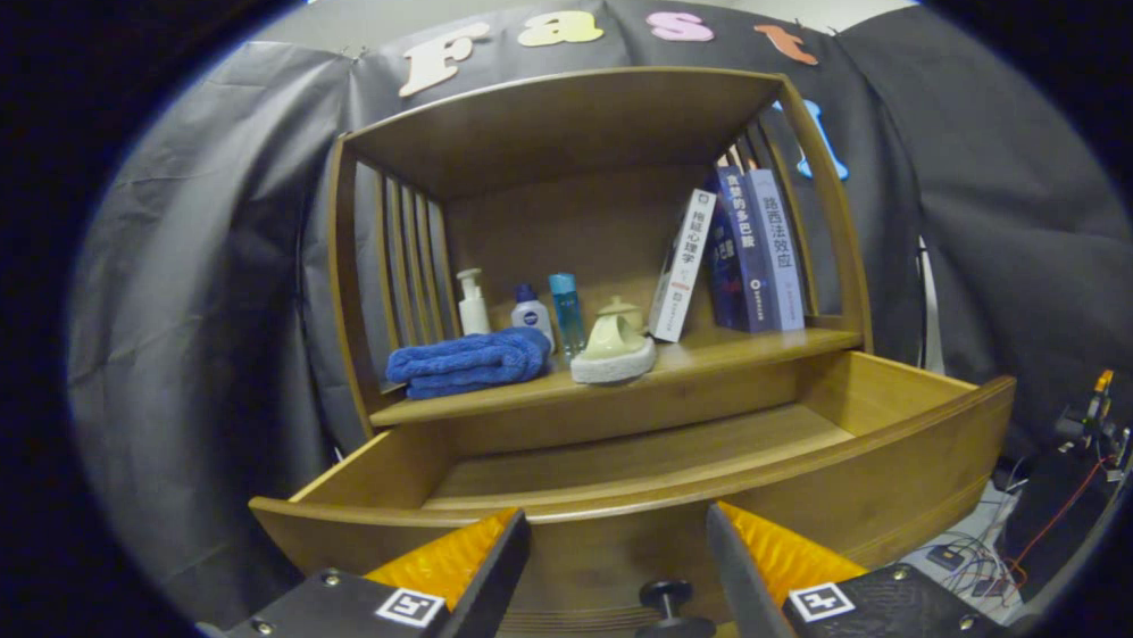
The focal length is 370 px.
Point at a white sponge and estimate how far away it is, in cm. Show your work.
Position in the image: (594, 371)
Endpoints: (571, 376), (655, 352)
Size in the image = √((655 - 571)² + (376 - 352)²) = 87 px
Actual size ≈ 7.8 cm
Depth = focal length × actual size / size in the image = 370 × 7.8 / 87 = 33.2 cm
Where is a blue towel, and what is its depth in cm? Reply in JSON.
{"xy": [483, 359], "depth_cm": 36.7}
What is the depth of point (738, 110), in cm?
38.6
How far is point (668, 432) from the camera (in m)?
0.455
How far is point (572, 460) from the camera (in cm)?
42.5
